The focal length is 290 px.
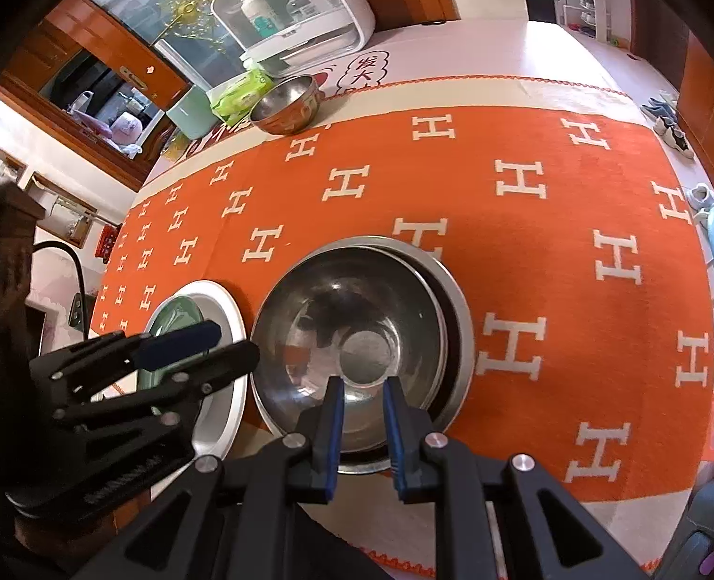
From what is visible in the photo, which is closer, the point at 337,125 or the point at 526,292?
the point at 526,292

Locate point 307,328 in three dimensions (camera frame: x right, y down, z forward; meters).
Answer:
(-0.033, 0.025, 0.189)

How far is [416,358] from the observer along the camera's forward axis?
0.144 metres

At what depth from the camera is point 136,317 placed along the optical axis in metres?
0.400

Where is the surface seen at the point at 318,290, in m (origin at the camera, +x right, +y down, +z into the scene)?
(-0.025, 0.001, 0.185)

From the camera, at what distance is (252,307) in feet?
0.921

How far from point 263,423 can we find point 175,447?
17.6 cm

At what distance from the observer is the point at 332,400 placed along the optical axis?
0.323 ft

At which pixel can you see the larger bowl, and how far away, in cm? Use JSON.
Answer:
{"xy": [459, 311], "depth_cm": 14.7}

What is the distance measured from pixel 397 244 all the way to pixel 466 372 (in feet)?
0.286

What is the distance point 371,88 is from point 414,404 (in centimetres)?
41.2

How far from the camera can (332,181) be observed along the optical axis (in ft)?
0.980

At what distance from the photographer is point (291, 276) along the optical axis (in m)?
0.189

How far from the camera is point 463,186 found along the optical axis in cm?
23.2

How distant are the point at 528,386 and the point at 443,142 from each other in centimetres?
24.0

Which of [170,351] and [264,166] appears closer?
[170,351]

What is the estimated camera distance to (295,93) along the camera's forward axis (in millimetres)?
353

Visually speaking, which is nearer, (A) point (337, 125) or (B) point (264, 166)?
(A) point (337, 125)
